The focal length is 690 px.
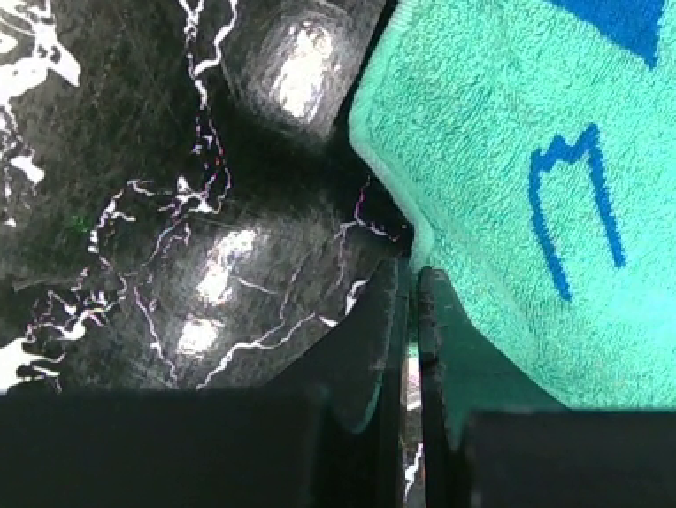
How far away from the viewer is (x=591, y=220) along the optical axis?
0.704 ft

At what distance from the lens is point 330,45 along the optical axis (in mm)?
177

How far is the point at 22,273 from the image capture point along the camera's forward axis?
181 millimetres

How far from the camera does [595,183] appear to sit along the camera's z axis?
0.687 ft

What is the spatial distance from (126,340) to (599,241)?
0.14 m

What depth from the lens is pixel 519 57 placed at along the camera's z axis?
0.19m

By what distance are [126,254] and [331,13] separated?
0.266 feet

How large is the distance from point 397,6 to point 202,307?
97mm

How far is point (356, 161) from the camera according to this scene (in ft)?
0.63

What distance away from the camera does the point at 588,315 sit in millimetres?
229

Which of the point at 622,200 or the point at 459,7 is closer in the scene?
the point at 459,7

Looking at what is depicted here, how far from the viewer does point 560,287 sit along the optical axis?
221mm

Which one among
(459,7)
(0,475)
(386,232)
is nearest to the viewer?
(0,475)

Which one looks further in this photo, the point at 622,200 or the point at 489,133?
the point at 622,200

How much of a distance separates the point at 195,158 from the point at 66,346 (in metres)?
0.06

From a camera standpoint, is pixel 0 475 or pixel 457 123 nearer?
pixel 0 475

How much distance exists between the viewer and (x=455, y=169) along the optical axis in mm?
196

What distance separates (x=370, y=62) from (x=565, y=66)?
5.9 cm

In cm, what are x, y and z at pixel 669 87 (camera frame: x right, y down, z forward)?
(10.4, -5.2, 20.3)

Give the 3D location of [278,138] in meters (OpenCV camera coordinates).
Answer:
(-0.015, -0.031, 0.183)

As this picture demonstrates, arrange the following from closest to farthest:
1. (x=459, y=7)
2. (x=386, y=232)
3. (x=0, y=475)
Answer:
(x=0, y=475) → (x=459, y=7) → (x=386, y=232)

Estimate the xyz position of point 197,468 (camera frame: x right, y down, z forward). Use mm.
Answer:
(-8, 12, 42)

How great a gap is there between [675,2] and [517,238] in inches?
3.40
